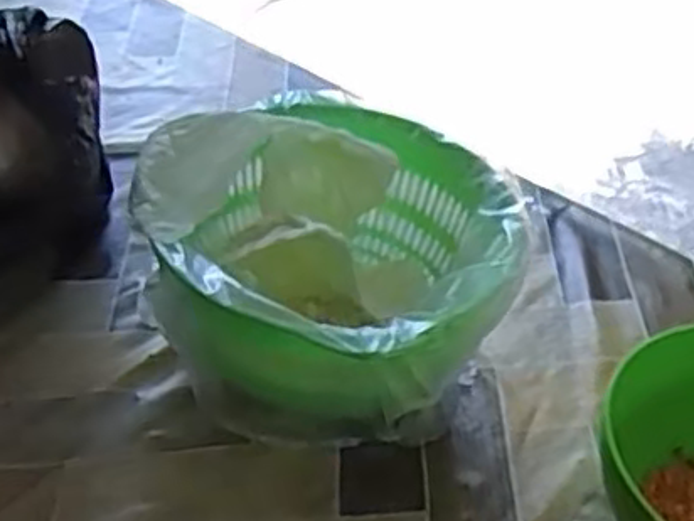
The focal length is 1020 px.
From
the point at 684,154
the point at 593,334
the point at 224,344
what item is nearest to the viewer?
the point at 224,344

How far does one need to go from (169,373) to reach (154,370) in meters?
0.010

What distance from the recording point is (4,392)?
62.8 centimetres

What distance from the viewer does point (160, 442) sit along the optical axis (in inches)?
24.17

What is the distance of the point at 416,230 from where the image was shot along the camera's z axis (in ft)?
2.332

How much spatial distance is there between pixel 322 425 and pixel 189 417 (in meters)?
0.084

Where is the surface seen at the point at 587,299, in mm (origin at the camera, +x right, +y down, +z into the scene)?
(169, 27, 756)

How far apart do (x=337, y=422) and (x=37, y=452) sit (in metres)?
0.180

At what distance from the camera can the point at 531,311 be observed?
75.4 centimetres

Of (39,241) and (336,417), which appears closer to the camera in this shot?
(336,417)

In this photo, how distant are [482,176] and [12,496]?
34.5 cm

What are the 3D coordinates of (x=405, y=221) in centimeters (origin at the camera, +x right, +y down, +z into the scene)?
(3.9, -2.7, 71.0)

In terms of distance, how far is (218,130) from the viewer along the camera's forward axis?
647 mm

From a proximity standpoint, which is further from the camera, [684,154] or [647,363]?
[684,154]

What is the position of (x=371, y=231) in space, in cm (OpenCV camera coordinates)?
(1.6, -2.0, 72.4)

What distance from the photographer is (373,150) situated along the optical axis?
677 mm

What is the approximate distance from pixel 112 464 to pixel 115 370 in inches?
2.97

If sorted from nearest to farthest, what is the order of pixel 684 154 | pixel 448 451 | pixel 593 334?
pixel 448 451 → pixel 593 334 → pixel 684 154

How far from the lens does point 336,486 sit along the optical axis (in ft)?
2.011

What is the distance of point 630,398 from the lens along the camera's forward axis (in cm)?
60.1

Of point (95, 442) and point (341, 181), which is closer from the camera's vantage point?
point (95, 442)

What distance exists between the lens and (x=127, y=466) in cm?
59.8

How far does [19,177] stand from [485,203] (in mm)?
305
